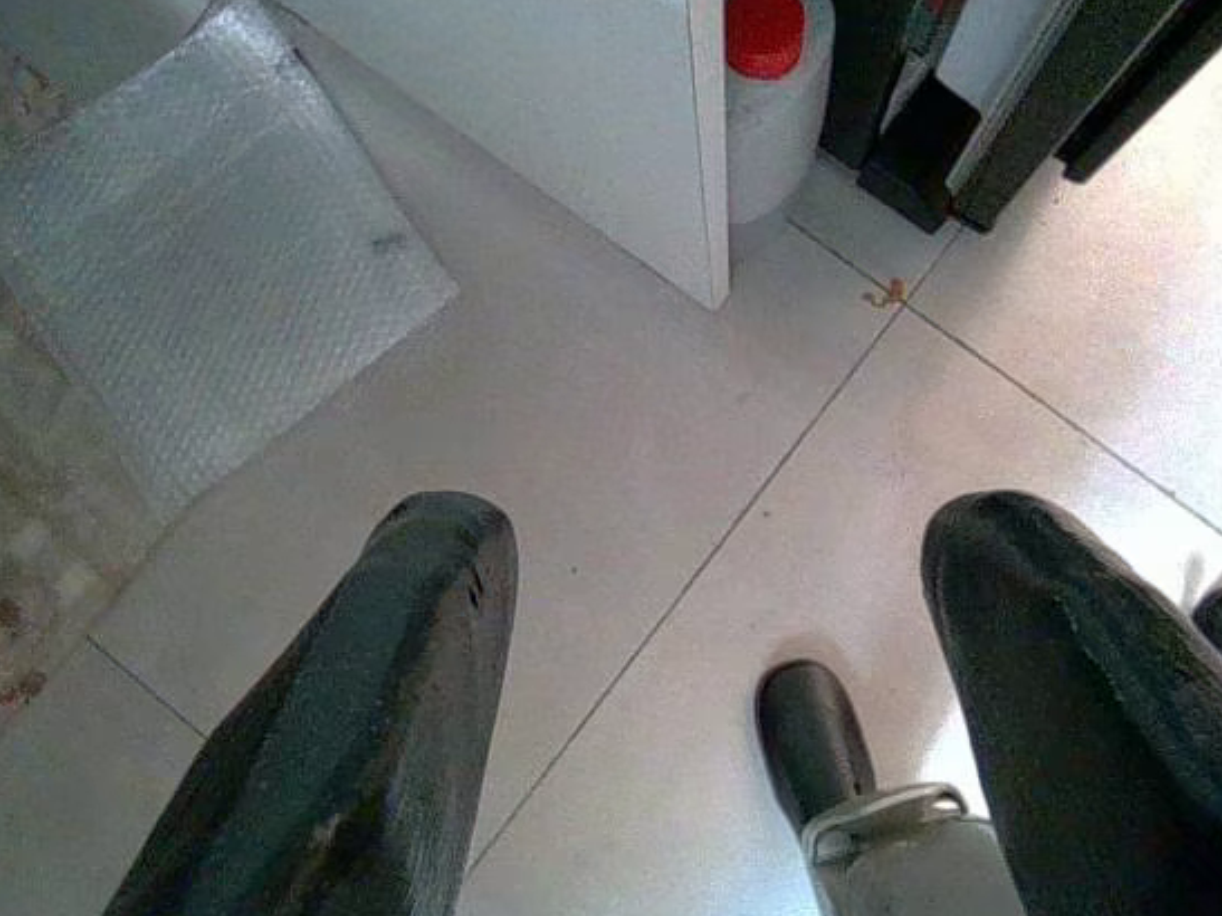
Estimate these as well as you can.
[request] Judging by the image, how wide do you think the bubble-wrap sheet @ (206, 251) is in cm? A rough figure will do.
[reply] 28 centimeters
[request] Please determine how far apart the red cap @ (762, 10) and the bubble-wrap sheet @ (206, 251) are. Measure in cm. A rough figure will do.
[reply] 47 centimeters
